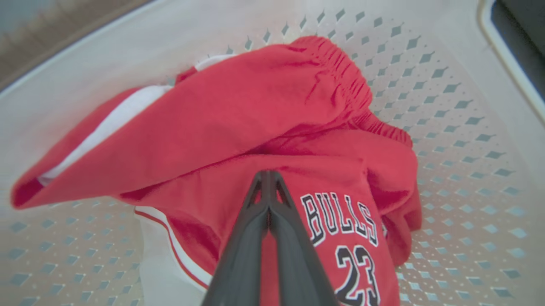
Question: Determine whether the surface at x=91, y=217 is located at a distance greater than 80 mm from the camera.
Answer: yes

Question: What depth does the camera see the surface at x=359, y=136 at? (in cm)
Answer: 13.6

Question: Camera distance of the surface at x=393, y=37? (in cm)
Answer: 11.9

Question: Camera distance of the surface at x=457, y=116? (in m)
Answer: 0.117

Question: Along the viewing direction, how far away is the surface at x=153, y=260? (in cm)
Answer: 19.1

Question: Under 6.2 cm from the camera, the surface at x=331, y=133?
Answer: no

